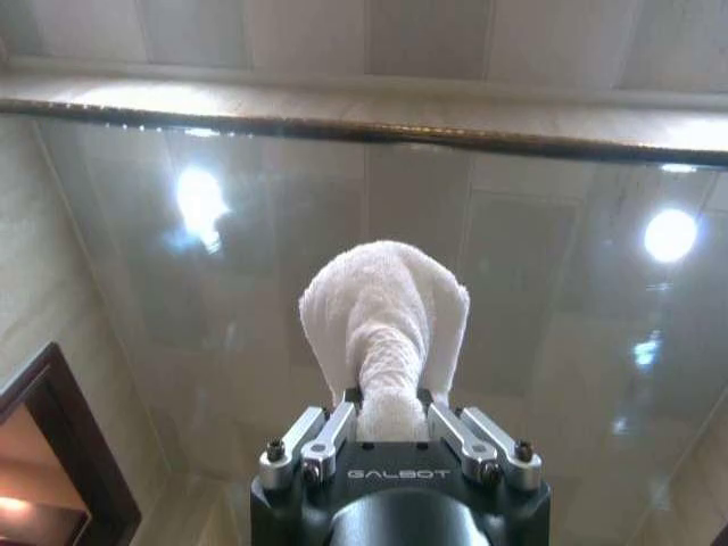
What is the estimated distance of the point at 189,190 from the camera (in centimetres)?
97.7

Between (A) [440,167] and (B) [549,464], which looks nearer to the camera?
(A) [440,167]

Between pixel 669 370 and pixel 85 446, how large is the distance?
5.813 ft

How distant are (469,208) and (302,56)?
0.468 metres

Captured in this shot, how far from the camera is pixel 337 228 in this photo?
0.963 metres

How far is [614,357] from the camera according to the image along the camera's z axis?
1021mm

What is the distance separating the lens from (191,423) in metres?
1.397

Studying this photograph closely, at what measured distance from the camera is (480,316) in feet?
3.352

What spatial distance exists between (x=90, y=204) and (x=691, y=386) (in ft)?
5.716

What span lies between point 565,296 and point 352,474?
3.228ft

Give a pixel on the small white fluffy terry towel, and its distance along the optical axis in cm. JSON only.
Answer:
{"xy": [383, 320], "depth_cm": 19.7}

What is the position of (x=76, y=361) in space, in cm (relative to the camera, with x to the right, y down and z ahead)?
(-89.6, 18.9, 110.7)

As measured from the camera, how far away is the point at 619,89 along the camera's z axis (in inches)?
29.99

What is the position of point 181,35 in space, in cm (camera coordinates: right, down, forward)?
(-42.8, -41.2, 82.5)

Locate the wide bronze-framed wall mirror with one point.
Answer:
[546,296]

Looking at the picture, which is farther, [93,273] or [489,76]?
[93,273]

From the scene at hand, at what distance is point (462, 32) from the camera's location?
75.6 cm

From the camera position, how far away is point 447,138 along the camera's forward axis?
0.605 metres
